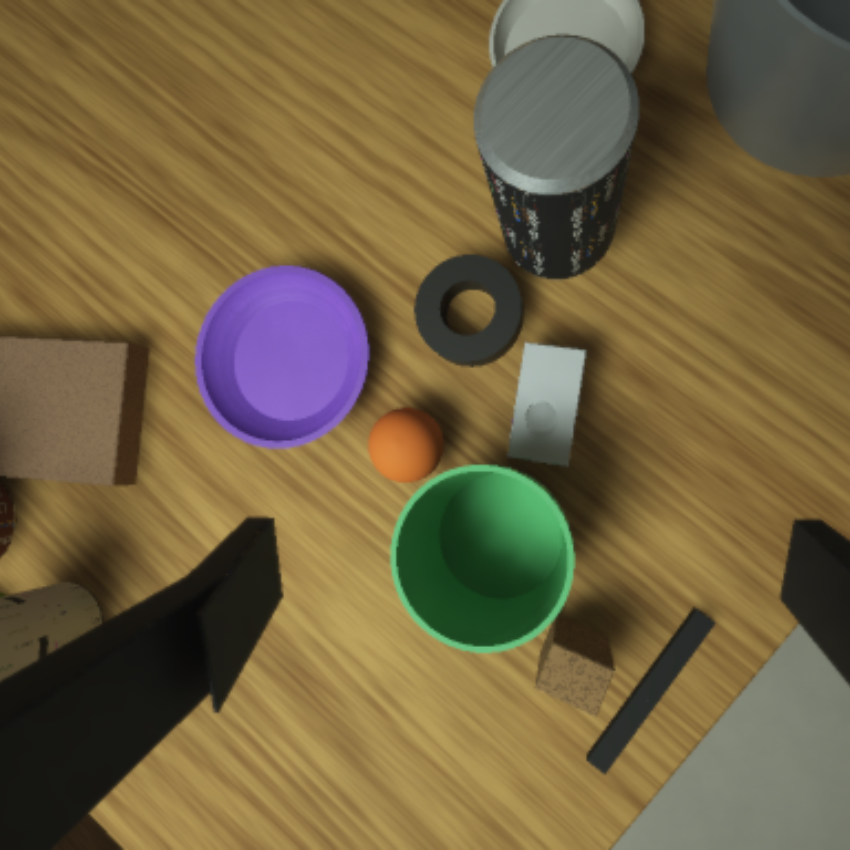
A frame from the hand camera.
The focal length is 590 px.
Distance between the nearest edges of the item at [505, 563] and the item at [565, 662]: 1.3 cm
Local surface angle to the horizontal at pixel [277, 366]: 0 deg
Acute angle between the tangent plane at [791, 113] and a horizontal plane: 81 deg
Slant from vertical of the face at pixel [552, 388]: 89 deg
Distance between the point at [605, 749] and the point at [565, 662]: 8.1 cm
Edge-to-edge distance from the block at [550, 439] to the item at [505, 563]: 0.6 cm
